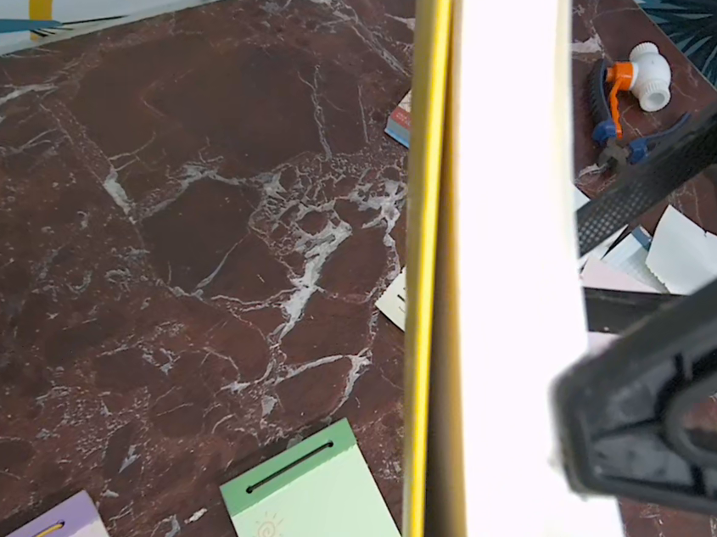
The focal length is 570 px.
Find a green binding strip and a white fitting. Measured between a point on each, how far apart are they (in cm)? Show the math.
Green binding strip: at (332, 441), depth: about 38.8 cm
White fitting: at (654, 74), depth: about 61.4 cm
Gap in the image plane: about 44.4 cm
Depth gap = 61.4 - 38.8 = 22.6 cm
Straight-line distance = sqrt(gap in the image plane^2 + depth gap^2) = sqrt(44.4^2 + 22.6^2) = 49.8 cm
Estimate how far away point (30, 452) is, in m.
0.362
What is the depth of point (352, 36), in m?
0.585
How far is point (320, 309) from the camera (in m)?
0.448
